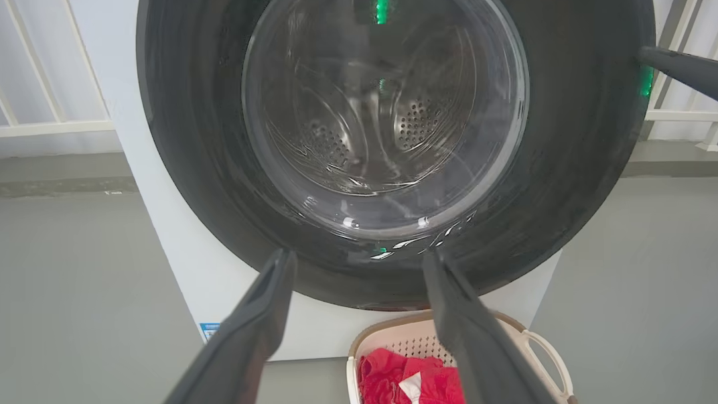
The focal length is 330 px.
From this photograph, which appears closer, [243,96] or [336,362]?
[243,96]

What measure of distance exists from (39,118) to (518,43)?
4.258 ft

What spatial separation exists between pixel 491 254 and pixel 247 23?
356 mm

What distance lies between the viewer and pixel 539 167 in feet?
1.174

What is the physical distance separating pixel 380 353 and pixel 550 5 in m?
0.460

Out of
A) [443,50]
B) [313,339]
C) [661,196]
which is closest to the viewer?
[443,50]

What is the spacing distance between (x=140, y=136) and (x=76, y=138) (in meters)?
0.969

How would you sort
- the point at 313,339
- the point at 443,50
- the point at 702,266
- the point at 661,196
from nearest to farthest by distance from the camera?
the point at 443,50, the point at 313,339, the point at 702,266, the point at 661,196

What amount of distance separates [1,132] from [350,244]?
4.069 feet

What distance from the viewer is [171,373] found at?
21.91 inches

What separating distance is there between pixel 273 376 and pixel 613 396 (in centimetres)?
56.0

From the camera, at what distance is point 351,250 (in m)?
0.407

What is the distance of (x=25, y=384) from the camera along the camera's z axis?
0.536 m

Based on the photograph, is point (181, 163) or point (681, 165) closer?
point (181, 163)

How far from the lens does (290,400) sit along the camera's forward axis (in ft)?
1.698

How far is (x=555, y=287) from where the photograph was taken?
725 millimetres

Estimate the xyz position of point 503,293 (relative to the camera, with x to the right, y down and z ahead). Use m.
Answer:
(0.223, 0.142, 0.506)

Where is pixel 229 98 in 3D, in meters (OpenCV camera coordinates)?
(-0.129, -0.103, 0.325)

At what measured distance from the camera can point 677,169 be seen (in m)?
1.194

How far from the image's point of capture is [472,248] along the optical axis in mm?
399

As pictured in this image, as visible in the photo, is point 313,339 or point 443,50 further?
point 313,339

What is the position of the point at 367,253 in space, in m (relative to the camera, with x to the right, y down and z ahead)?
(0.010, 0.065, 0.409)

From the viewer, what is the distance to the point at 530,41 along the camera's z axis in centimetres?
30.3
